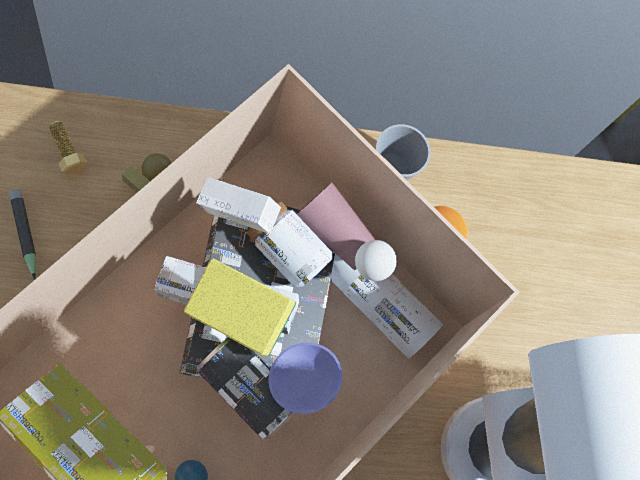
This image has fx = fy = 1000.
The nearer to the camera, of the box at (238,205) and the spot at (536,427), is the spot at (536,427).
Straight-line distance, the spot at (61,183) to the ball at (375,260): 1.5 ft.
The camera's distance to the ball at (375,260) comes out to 4.1 ft.
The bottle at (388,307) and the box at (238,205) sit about 0.9 ft from each other.
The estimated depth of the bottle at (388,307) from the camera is 4.4 ft.
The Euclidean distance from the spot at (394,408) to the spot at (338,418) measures 0.4 ft.
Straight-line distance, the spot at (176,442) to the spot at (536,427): 1.8 ft.
